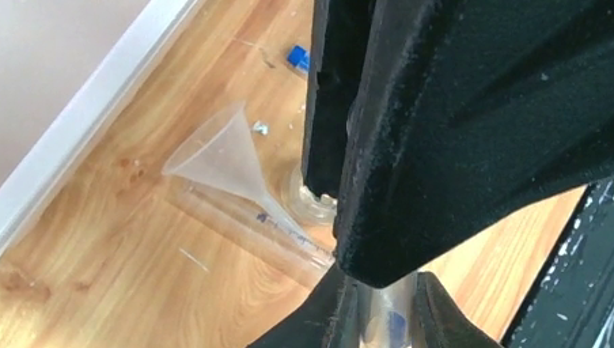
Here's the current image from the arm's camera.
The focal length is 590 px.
When you look at this photo, can you tell me which of the two, the surface at (x=389, y=64) or the surface at (x=573, y=328), is positioned farther away from the camera that took it? Use a full sentence.
Seen from the camera, of the surface at (x=389, y=64) and the surface at (x=573, y=328) the further one is the surface at (x=573, y=328).

Where along the depth axis is the surface at (x=59, y=99), counting from the camera? Use a full sentence.
From the look of it, the surface at (x=59, y=99) is 37.3 cm from the camera.

Please tell me the depth of the surface at (x=55, y=215) as seen from the camera. Use a full sentence.
Looking through the camera, the surface at (x=55, y=215) is about 37.0 cm away.

distance from the surface at (x=552, y=214) to the surface at (x=493, y=64)? Use a full sentence.
Between the surface at (x=552, y=214) and the surface at (x=493, y=64), the distance is 39.6 cm.

Distance of the surface at (x=389, y=64) relative to the surface at (x=573, y=328)? Use a full sentence.
The surface at (x=573, y=328) and the surface at (x=389, y=64) are 41.9 cm apart.

So how far away from us is the surface at (x=101, y=340) in this picture? Use a full sentence.
From the look of it, the surface at (x=101, y=340) is 36.7 cm from the camera.

Is the camera more than 10 cm away from the surface at (x=493, y=64)? (yes/no)
No

